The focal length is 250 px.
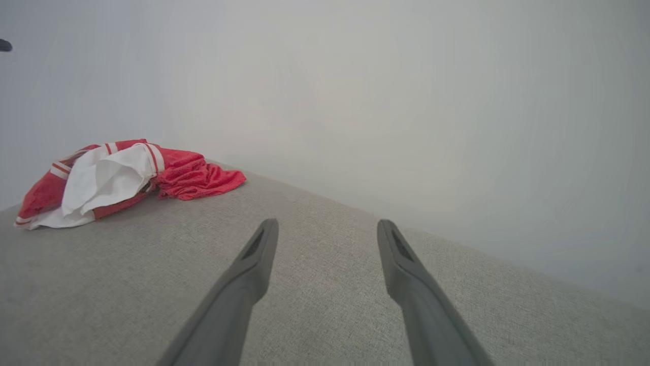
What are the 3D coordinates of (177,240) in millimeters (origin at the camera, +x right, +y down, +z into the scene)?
(-164, 65, 279)

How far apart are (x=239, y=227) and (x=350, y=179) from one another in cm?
27.5

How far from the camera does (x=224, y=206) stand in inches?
13.58

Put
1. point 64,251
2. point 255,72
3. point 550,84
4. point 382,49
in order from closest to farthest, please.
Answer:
point 64,251
point 550,84
point 382,49
point 255,72

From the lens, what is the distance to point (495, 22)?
317 mm

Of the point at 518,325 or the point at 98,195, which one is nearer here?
the point at 518,325

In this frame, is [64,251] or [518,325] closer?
[518,325]

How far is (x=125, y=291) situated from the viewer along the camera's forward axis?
0.723ft

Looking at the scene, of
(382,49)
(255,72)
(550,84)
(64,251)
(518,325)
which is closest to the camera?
(518,325)

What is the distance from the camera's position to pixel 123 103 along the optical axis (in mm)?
781

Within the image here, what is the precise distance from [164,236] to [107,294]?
80mm

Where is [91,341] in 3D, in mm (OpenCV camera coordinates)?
(-178, 121, 182)

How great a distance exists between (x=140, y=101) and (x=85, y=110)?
0.487ft

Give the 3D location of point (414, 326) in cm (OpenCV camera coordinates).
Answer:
(2.5, 4.0, 7.0)

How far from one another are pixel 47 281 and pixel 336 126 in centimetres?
44.3

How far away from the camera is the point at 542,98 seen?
1.063 feet

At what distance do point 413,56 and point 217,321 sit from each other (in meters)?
0.422

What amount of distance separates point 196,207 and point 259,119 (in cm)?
30.2

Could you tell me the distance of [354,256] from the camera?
0.876 ft

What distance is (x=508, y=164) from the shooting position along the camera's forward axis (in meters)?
0.374

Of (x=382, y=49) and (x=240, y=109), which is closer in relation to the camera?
(x=382, y=49)

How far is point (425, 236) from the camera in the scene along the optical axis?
1.060 ft

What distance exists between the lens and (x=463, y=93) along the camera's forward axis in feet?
1.205
